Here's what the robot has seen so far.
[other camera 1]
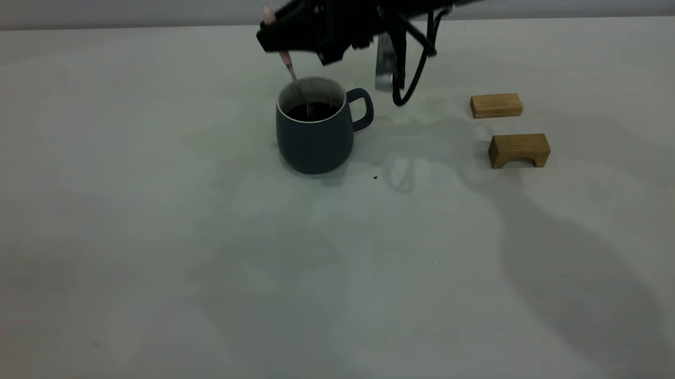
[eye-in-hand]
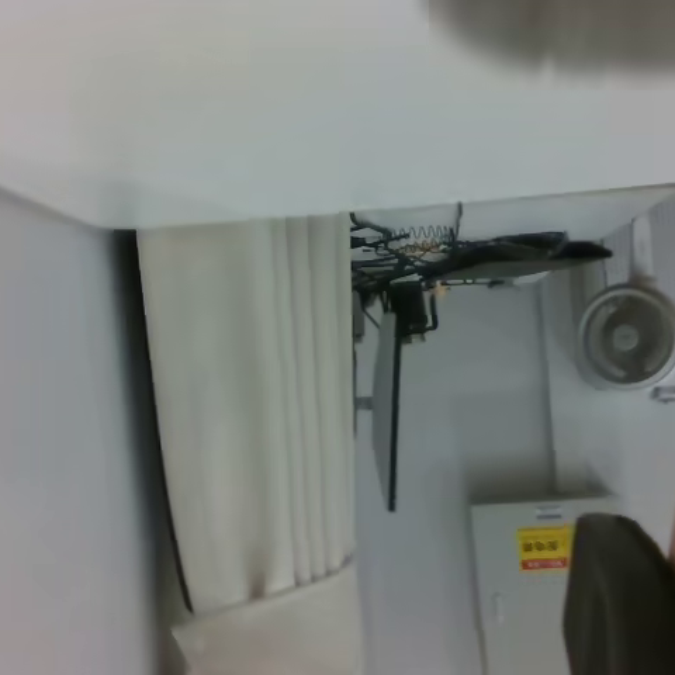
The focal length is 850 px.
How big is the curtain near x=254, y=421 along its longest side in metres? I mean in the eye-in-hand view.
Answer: 0.32
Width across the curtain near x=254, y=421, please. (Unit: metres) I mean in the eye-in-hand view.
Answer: 0.18
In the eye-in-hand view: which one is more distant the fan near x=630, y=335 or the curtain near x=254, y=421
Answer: fan
